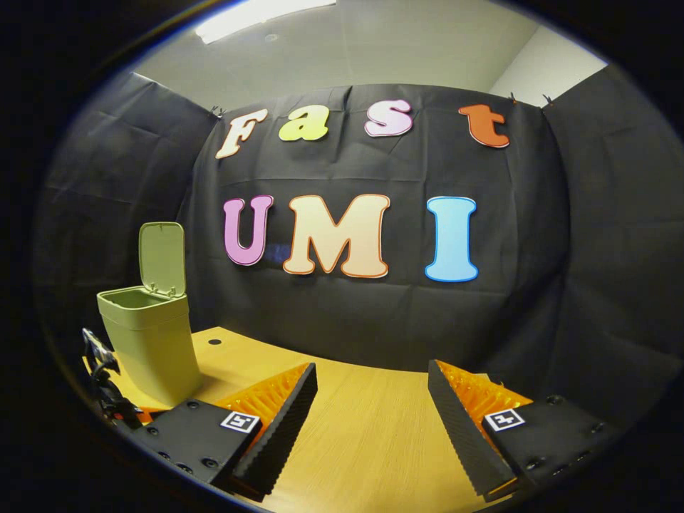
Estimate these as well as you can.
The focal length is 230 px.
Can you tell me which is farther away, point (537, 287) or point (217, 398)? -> Point (537, 287)
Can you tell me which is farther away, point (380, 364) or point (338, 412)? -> Point (380, 364)
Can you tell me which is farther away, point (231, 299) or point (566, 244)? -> Point (231, 299)
